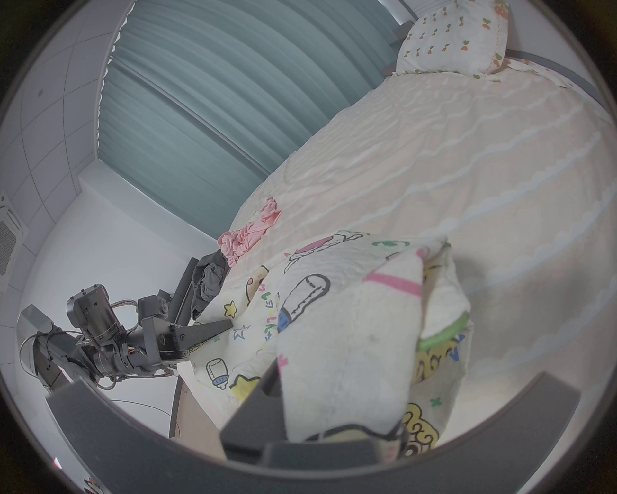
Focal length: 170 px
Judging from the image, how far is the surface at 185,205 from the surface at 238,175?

Around 1057 mm

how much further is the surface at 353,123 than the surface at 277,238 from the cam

Around 90 mm

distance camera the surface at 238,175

Around 1591 mm

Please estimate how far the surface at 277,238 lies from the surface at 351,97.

Around 1266 mm

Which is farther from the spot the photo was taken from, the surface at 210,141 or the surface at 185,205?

The surface at 185,205

